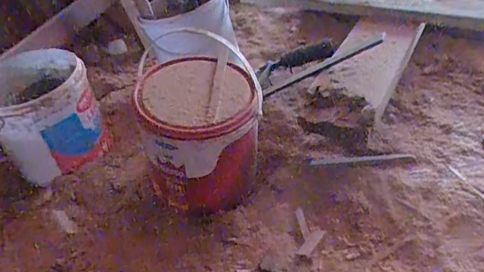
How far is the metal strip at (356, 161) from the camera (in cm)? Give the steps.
Opposite edges: (309, 162), (416, 157)
True size ≈ 18.2 cm
Apparent size = √((416 − 309)² + (162 − 157)²) = 107 px
Focal length ≈ 430 px
Distance = focal length × true size / apparent size = 430 × 18.2 / 107 = 73.1 cm
